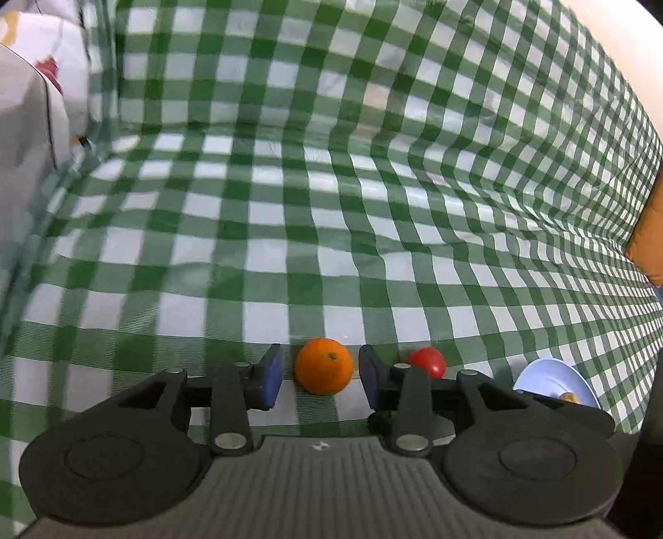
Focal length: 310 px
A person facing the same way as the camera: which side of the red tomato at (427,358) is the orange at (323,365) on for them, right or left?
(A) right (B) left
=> B
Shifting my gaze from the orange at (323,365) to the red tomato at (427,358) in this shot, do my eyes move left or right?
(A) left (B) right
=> B
